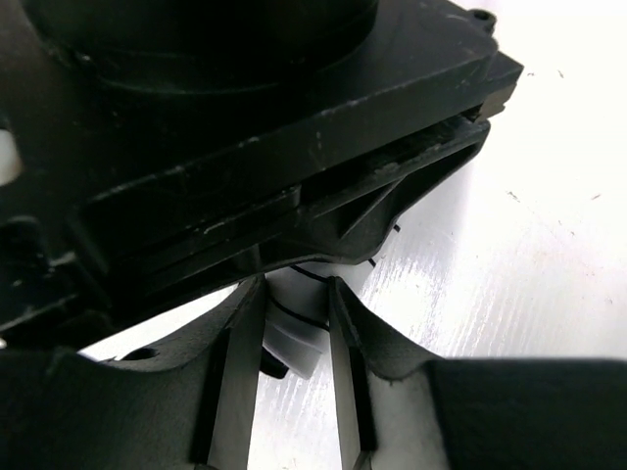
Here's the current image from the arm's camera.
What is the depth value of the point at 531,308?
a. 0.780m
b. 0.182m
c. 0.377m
b. 0.182m
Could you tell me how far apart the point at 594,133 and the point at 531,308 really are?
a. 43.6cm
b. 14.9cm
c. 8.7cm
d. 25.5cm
c. 8.7cm
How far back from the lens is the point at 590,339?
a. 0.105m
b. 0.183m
b. 0.183m
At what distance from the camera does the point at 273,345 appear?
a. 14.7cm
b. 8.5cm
a. 14.7cm
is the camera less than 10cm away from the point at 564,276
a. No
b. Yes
a. No
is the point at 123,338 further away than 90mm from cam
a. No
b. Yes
b. Yes
